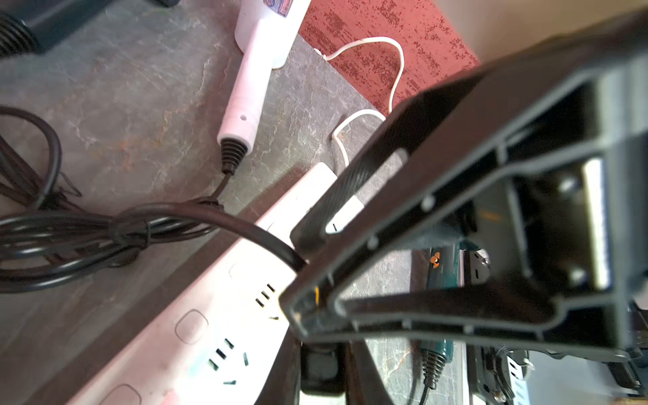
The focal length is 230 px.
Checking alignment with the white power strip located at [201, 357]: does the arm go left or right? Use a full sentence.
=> The side of the gripper that the white power strip located at [201, 357] is on is the left.
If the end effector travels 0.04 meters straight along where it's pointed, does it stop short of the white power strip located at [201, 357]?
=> No.
